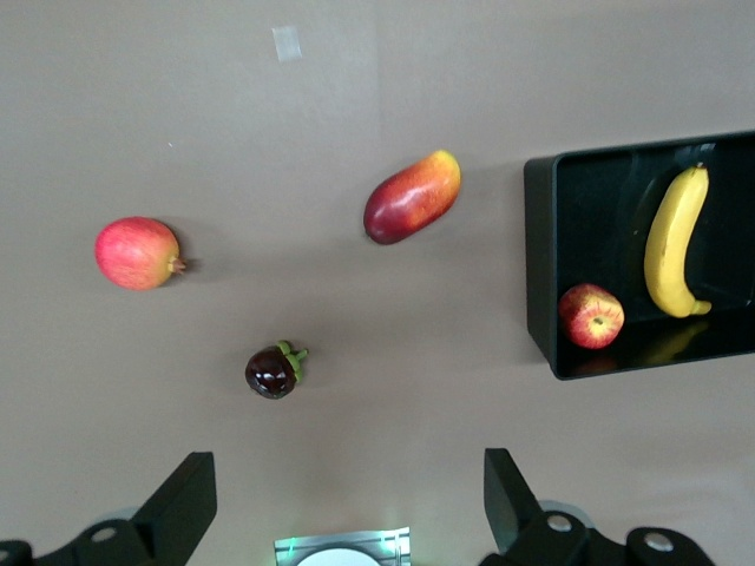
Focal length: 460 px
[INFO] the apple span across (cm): 7.4
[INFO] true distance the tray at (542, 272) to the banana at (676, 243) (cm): 17.5
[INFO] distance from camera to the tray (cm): 49.7
